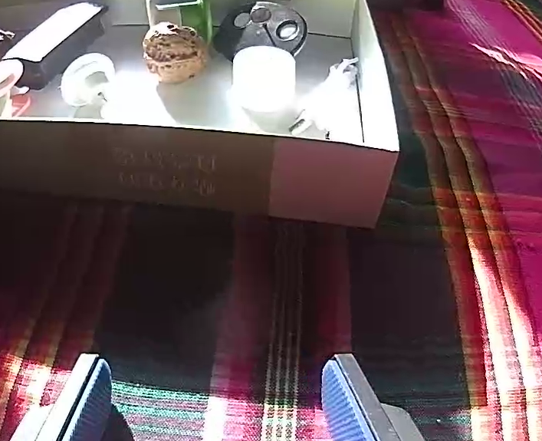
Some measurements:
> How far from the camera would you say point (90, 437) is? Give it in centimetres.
8.9 centimetres
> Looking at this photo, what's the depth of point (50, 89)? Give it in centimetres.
20.8 centimetres
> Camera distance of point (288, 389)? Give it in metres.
0.122 metres
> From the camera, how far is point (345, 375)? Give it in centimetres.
10.5 centimetres
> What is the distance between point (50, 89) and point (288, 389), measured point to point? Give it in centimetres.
18.0 centimetres
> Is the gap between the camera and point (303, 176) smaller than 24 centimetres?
yes
